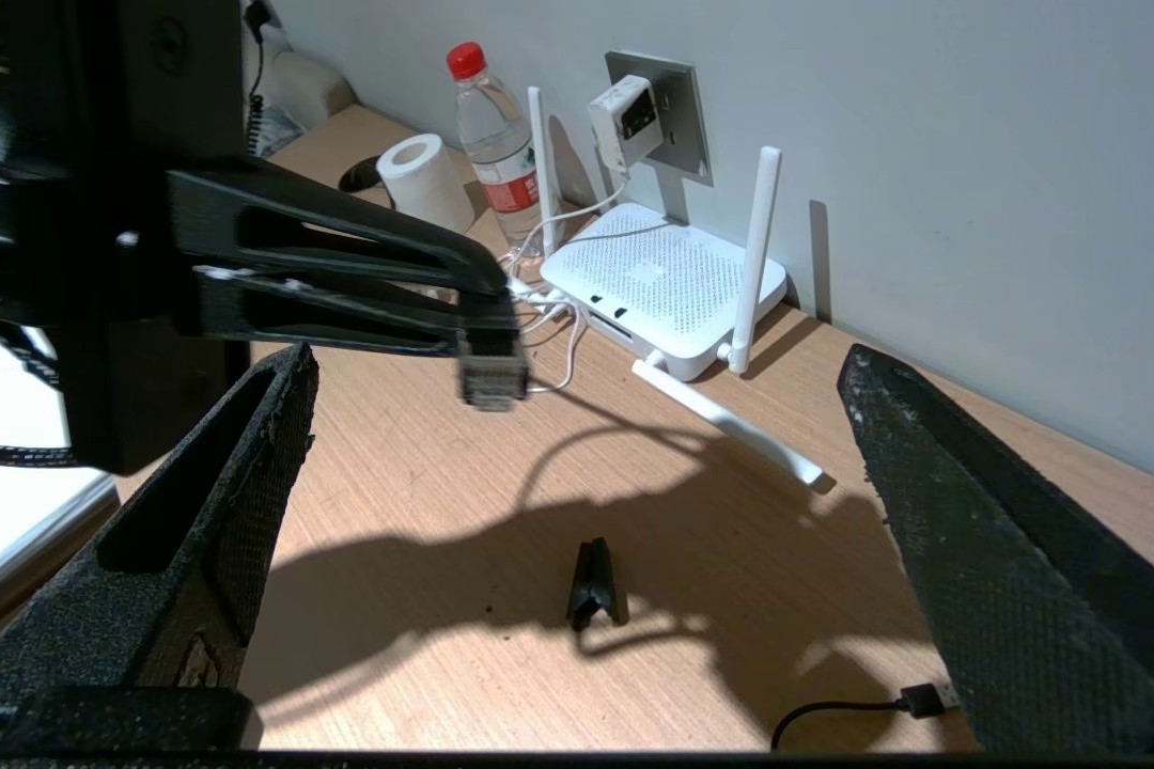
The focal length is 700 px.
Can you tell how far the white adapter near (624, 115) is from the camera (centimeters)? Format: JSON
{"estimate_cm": 52.7}
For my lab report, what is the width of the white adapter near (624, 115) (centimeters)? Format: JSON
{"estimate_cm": 5.1}
